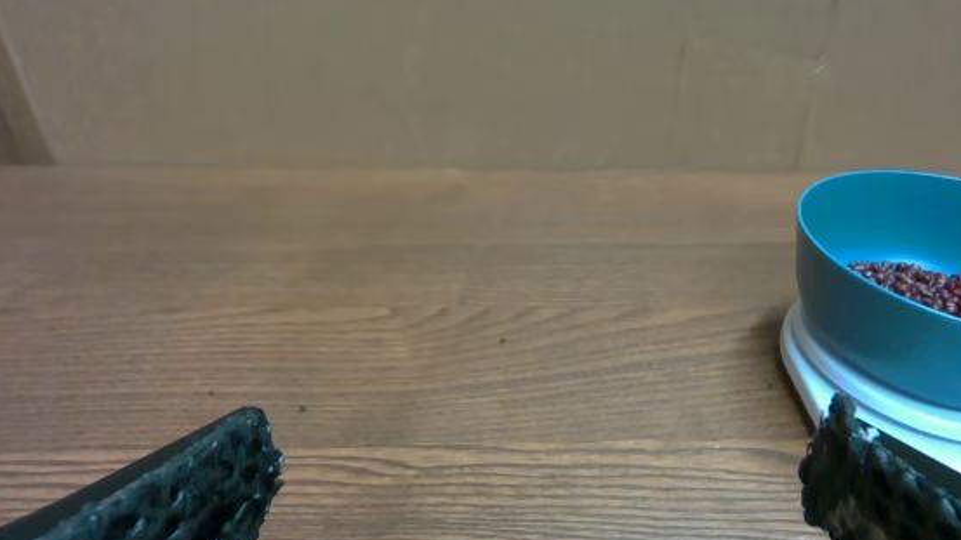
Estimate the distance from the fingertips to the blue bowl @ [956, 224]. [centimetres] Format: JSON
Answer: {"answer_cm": 37.0}
